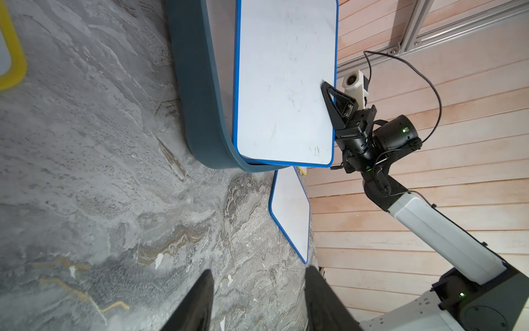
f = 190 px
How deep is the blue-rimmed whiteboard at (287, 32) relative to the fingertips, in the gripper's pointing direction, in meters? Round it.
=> roughly 0.25 meters
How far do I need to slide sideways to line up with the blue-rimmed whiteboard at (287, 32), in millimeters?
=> right 39 millimeters
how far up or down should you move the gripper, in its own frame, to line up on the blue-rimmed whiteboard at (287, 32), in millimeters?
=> up 131 millimeters
